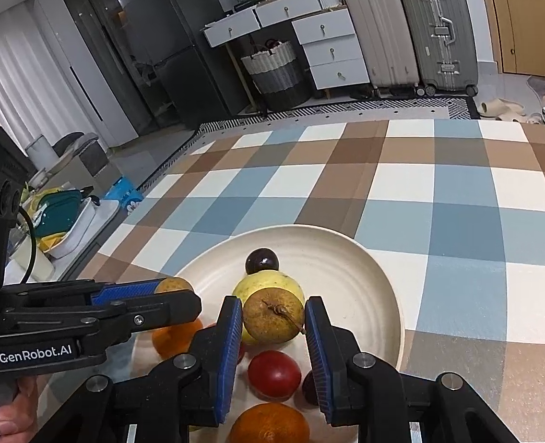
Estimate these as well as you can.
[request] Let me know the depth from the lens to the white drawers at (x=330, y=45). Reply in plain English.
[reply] The distance from the camera to the white drawers at (x=330, y=45) is 145.3 cm.
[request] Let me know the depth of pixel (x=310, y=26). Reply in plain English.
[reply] The distance from the camera to pixel (x=310, y=26) is 140.5 cm.
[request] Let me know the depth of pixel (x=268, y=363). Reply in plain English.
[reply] The distance from the camera to pixel (x=268, y=363) is 15.6 cm.
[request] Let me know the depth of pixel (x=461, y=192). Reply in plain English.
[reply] The distance from the camera to pixel (x=461, y=192) is 23.7 cm.
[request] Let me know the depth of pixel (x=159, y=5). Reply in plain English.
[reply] The distance from the camera to pixel (x=159, y=5) is 154.6 cm.
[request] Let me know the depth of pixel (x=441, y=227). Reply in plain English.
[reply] The distance from the camera to pixel (x=441, y=227) is 21.8 cm.
